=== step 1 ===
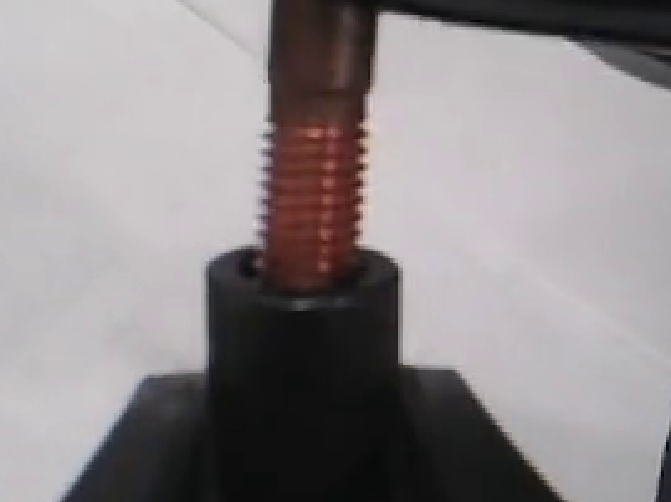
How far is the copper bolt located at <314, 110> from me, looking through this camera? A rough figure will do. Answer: Approx. 10 cm
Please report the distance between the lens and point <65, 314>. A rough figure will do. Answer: Approx. 54 cm
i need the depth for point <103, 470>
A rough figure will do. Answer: Approx. 10 cm
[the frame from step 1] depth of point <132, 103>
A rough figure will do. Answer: Approx. 67 cm
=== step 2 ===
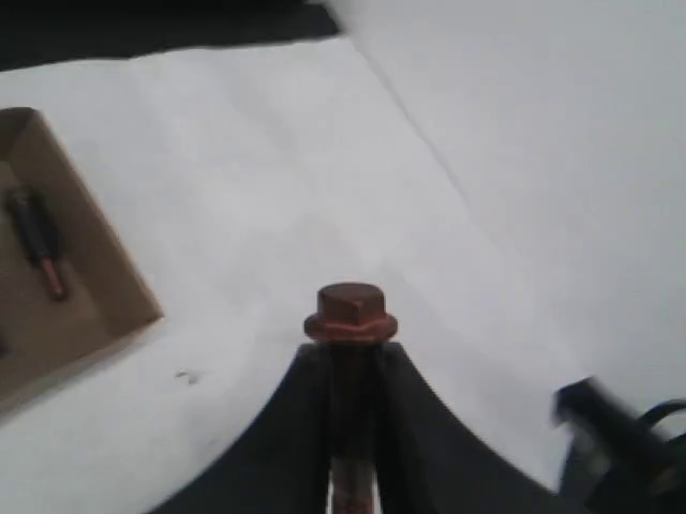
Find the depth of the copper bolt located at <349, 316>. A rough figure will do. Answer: Approx. 11 cm
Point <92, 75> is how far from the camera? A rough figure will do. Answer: Approx. 44 cm
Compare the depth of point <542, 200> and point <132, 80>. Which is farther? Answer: Point <542, 200>
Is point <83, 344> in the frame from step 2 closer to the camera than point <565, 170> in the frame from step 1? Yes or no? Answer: Yes
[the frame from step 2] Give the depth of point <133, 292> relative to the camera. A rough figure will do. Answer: Approx. 34 cm
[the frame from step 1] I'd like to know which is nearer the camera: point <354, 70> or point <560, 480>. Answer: Point <354, 70>
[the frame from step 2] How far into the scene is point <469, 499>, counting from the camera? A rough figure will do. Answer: Approx. 6 cm
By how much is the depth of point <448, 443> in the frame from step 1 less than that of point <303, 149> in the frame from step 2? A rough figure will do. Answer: 51 cm
